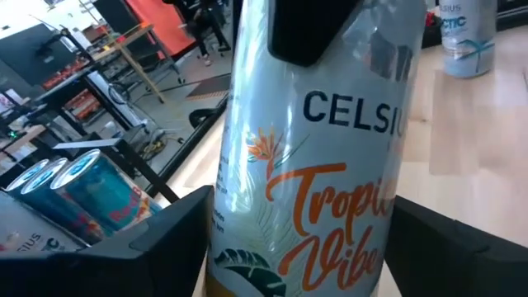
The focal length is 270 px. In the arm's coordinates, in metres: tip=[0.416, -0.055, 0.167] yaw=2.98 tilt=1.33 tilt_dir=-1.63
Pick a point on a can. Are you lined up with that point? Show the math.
Can: pixel (318, 157)
Spot straight below the gripper: below the image
Gap right in the image: about 0.018 m
Gap up in the image: about -0.028 m, ignoring height (the point only appears above the landing spot because of the viewpoint)
Image right, in the arm's axes = (cos(yaw), sin(yaw)) = (cos(2.98), sin(2.98)) = (-0.987, 0.161)
Image up, in the arm's axes = (-sin(yaw), cos(yaw)) = (-0.161, -0.987)
Move = gap right * image right + gap up * image up = 0.018 * (-0.987, 0.161) + (-0.028) * (-0.161, -0.987) = (-0.013, 0.031) m
Target = tip + move = (0.416, -0.055) + (-0.013, 0.031) = (0.403, -0.024) m
Distance to move = sqrt((-0.013)^2 + 0.031^2) = 0.034 m
Lined up (within 0.02 m)? 0.034 >= 0.02, so no
